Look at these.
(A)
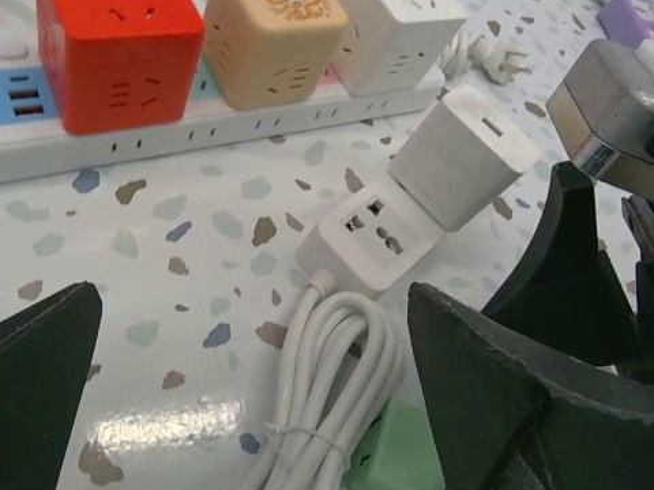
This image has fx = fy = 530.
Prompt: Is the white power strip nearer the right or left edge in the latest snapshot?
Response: left

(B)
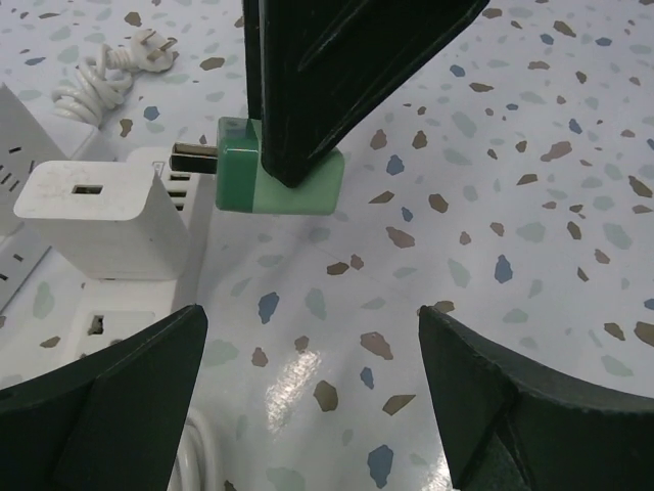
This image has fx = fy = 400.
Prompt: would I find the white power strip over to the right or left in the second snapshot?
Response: left

